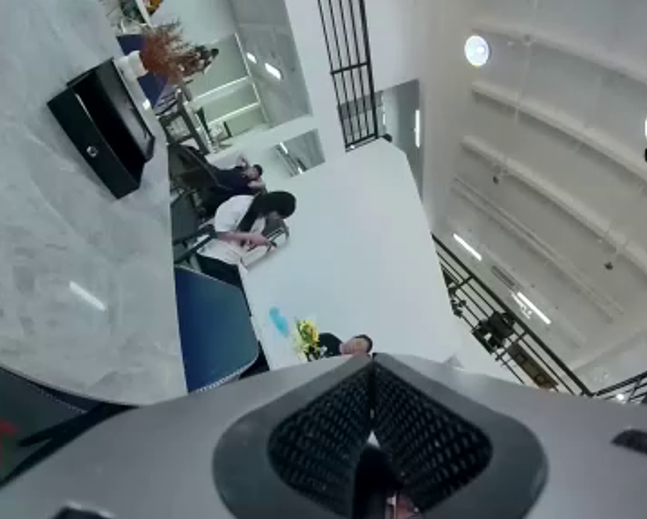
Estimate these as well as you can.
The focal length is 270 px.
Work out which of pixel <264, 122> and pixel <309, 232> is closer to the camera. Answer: pixel <309, 232>
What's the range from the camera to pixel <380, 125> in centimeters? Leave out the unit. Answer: 497
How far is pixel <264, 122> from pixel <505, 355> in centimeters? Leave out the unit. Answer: 686
